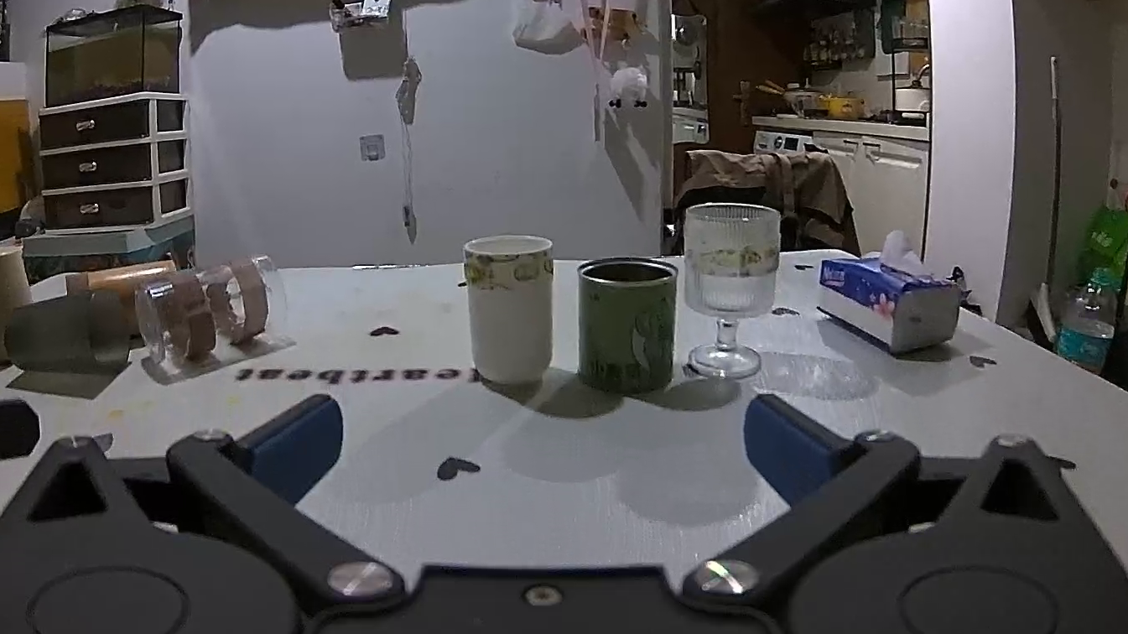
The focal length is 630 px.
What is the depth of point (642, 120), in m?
1.38
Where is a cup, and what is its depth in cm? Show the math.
Position in the image: (509, 270)
Opposite edges: (469, 309), (552, 309)
Span in pixels = 552 - 469 = 83 px
Real span: about 5.9 cm
Depth = focal length * real span / span in pixels = 630 * 5.9 / 83 = 44.8 cm
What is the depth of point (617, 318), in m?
0.43
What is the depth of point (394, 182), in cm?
137.8
